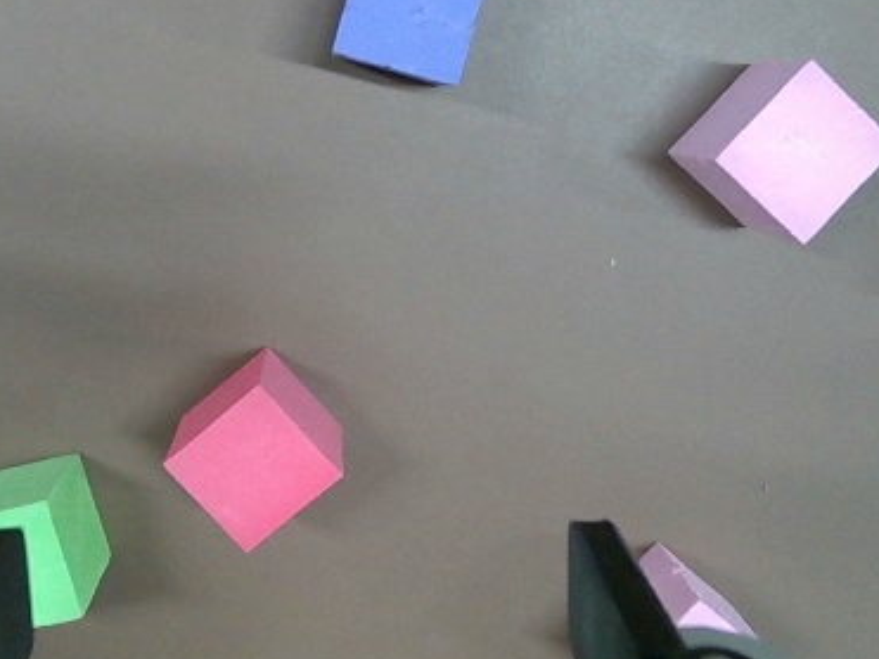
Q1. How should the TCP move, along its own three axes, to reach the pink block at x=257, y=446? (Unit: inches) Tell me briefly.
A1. You'd move 1.4 in left, 3.3 in down and 9.9 in forward.

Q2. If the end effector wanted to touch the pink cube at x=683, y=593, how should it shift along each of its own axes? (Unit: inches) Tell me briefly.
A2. It's 6.8 in right, 6.6 in down and 10.5 in forward.

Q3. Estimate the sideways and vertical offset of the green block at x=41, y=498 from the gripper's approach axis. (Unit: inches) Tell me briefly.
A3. Go 5.4 in left and 4.3 in down.

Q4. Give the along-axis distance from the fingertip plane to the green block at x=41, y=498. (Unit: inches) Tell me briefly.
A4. It's 10.0 in.

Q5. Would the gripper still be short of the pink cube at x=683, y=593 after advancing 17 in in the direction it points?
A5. no

